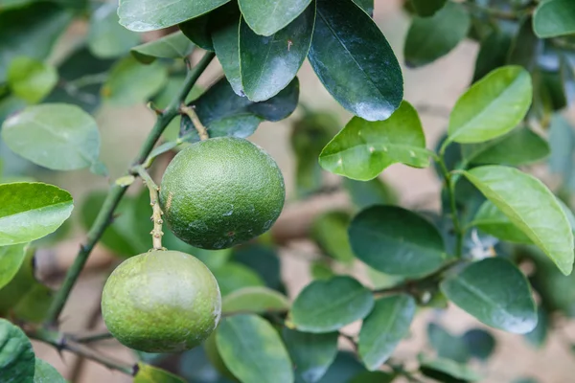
camera depth of the green lime fruit located at (221, 192) (centimeters) = 36.8
width of the green lime fruit located at (221, 192) (centimeters) = 4.7
the green leaf located at (239, 110) width across (centimeters) = 2.6
